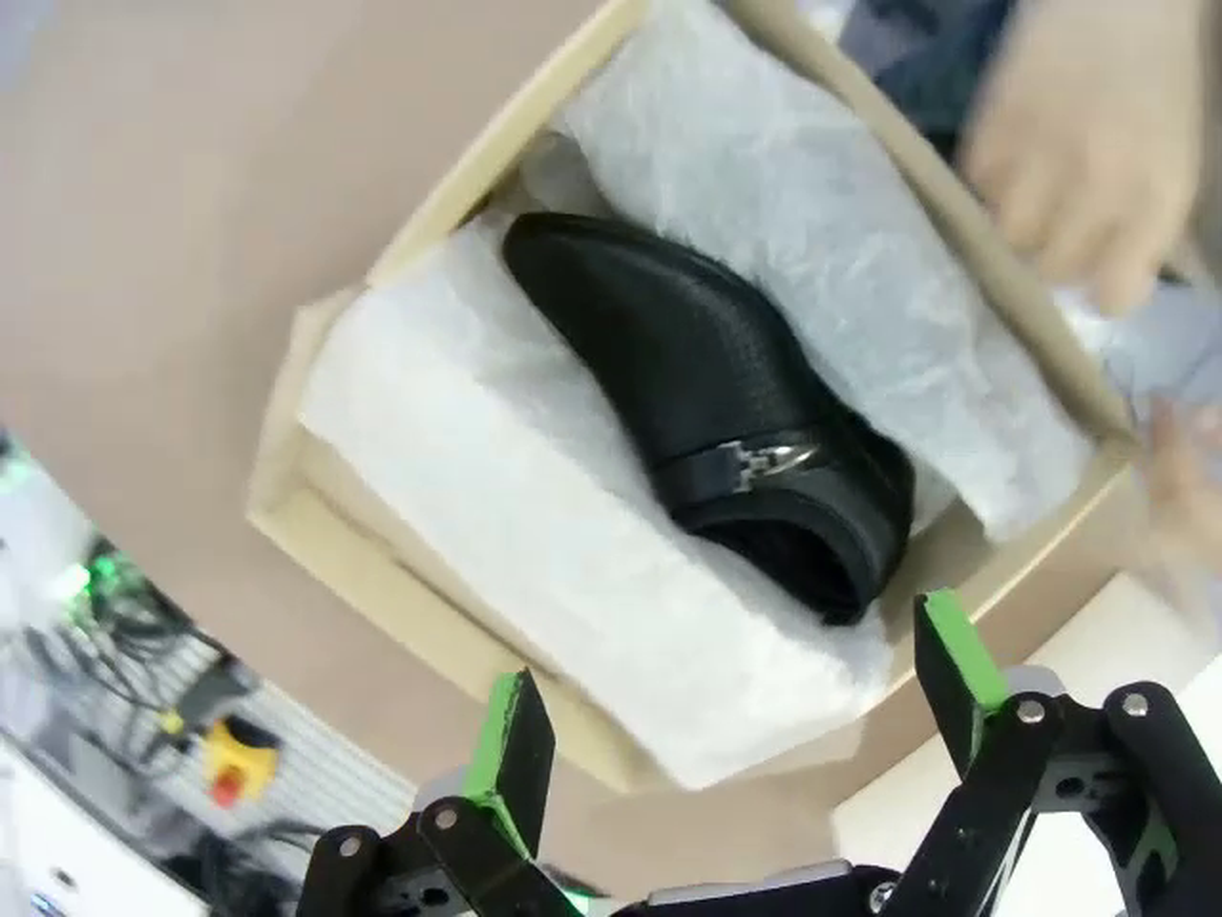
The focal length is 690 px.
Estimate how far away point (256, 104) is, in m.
0.351
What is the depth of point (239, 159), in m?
0.365
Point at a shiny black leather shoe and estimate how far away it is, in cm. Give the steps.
Pixel: (707, 411)
Edge pixels: (640, 460), (789, 329)
Size in pixels = sqrt((789 - 640)^2 + (460 - 329)^2) = 198 px
True size: about 9.7 cm
Depth = focal length * true size / size in pixels = 690 * 9.7 / 198 = 33.8 cm
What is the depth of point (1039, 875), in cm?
38.2
